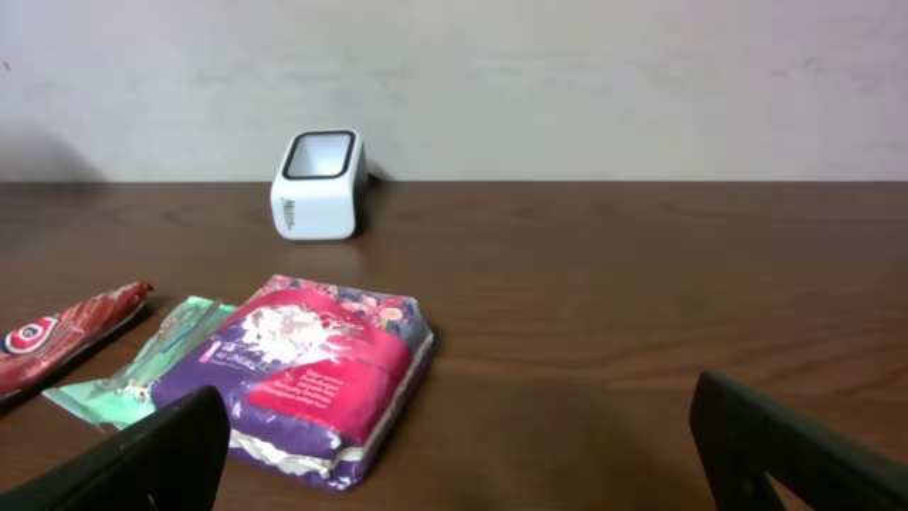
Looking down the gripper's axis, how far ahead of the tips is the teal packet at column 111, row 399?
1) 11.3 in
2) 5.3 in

2)

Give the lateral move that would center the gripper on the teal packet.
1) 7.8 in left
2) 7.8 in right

1)

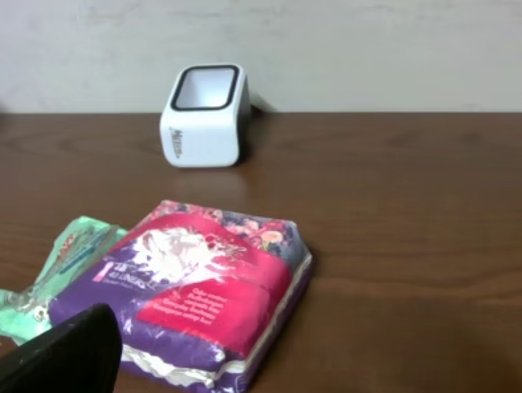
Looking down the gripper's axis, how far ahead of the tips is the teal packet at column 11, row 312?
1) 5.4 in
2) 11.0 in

1)

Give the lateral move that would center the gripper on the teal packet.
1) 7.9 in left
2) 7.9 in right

1)

